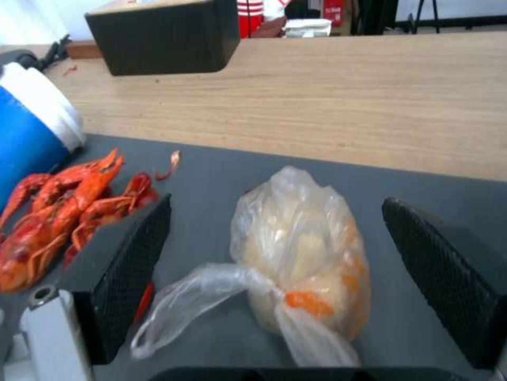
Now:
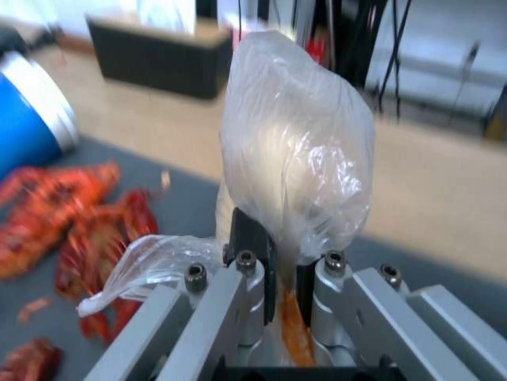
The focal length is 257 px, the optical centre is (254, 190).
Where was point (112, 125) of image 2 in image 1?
[120, 117]
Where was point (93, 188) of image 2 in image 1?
[96, 182]
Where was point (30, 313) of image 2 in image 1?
hidden
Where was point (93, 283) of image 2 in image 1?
hidden
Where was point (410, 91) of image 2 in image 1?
[452, 8]
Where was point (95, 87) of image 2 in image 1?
[104, 85]
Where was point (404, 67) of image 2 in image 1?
out of view
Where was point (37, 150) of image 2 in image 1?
[43, 156]
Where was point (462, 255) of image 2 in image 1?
out of view
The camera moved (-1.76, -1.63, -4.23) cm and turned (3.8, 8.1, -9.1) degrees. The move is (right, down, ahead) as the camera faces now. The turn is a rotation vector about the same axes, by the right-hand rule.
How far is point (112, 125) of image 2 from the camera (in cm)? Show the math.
In image 1: (120, 117)
Lens distortion: small, but non-square pixels can throw off triangulation
Estimated depth ~ 40.7 cm
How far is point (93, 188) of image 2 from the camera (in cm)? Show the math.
In image 1: (96, 182)
Lens distortion: small
With the camera's turn undone = (96, 182) rotated by (-3.8, -8.1, 9.1) degrees = (44, 169)
Shift in x = 44 - 93 = -49 px
Pixels from centre = 44 - 254 = -210 px
Depth = (focal length * move right - pixels from centre * move ahead) / shift = (257 * (-1.76) - (-210) * (-4.23)) / (-49) = (-452.32 - 888.3) / (-49) = -1340.62 / (-49) = 27.4 cm
